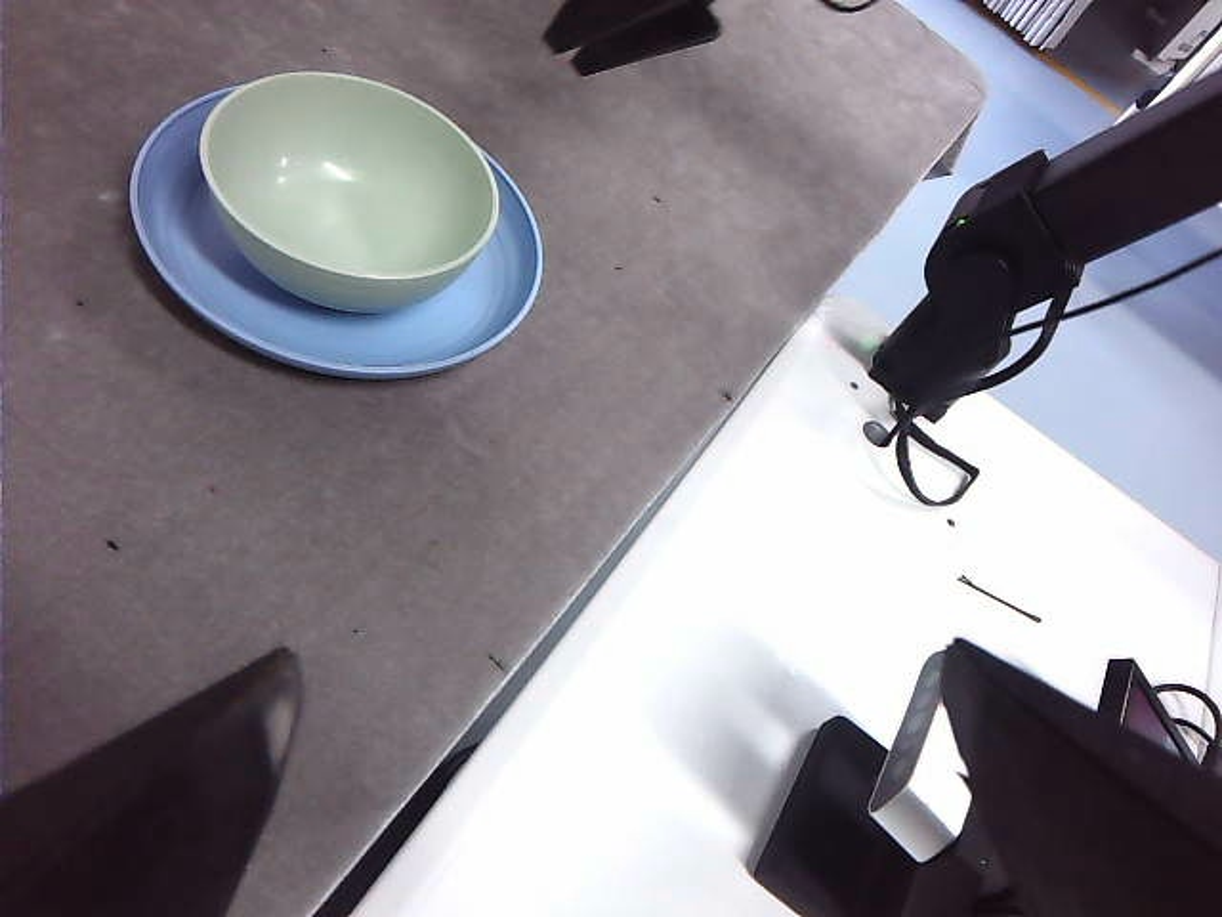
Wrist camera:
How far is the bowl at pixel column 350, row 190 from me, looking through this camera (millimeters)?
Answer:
475 mm
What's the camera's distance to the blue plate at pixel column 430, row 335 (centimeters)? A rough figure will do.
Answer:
45 cm
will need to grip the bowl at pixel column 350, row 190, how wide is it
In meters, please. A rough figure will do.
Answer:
0.13 m
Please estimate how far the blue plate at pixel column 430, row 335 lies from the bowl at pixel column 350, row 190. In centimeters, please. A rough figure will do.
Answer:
10 cm
